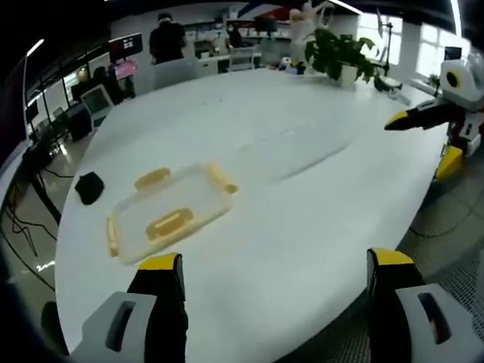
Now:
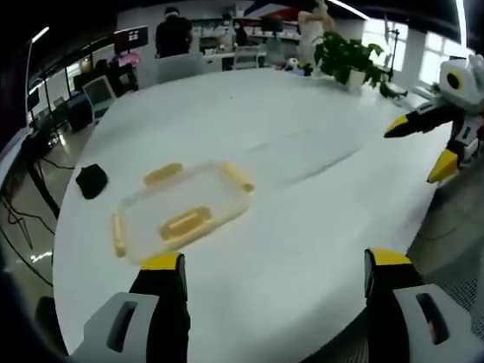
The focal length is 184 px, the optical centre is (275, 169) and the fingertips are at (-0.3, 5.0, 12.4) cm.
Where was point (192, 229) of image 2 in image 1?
[176, 229]
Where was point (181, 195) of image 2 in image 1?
[169, 198]
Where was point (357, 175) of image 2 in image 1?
[347, 170]
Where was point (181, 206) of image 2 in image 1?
[167, 209]
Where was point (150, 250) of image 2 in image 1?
[140, 250]
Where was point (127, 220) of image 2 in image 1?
[121, 223]
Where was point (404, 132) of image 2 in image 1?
[403, 127]
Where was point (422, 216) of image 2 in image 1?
[416, 210]
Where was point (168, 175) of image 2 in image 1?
[156, 180]
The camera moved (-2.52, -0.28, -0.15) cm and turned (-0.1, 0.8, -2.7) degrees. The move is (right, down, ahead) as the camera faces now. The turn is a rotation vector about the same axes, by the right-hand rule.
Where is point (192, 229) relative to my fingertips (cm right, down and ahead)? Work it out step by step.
Same point in image 1: (176, 229)
Lens distortion: too large to triangulate
Depth by eye ≈ 17.3 cm
Right of the camera ≈ -8.8 cm
Down from the camera ≈ 6.3 cm
From the fingertips = (right, down, depth) - fingertips = (-8.8, 6.3, 17.3) - (-0.3, 5.0, 12.4) = (-8.5, 1.3, 4.9) cm
Would the fingertips close on that exact spot? no
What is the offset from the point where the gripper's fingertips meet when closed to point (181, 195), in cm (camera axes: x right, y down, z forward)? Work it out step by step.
Same point in image 1: (169, 198)
Lens distortion: too large to triangulate
Depth by eye ≈ 22.8 cm
Right of the camera ≈ -12.8 cm
Down from the camera ≈ 3.6 cm
From the fingertips = (right, down, depth) - fingertips = (-12.8, 3.6, 22.8) - (-0.3, 5.0, 12.4) = (-12.5, -1.4, 10.4) cm
Would the fingertips close on that exact spot? no
